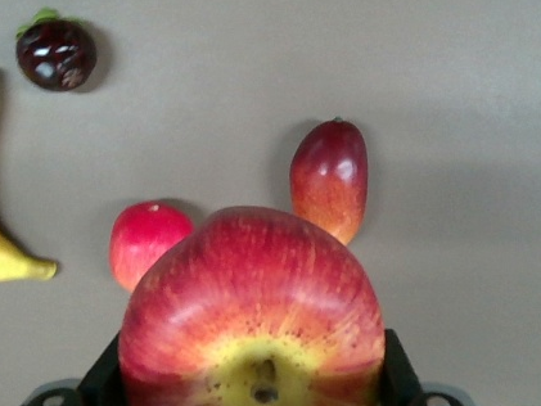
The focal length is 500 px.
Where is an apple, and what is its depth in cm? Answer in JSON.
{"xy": [252, 333], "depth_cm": 11.7}
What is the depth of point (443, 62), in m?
0.454
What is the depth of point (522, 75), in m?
0.460
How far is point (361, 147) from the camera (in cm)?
41.9
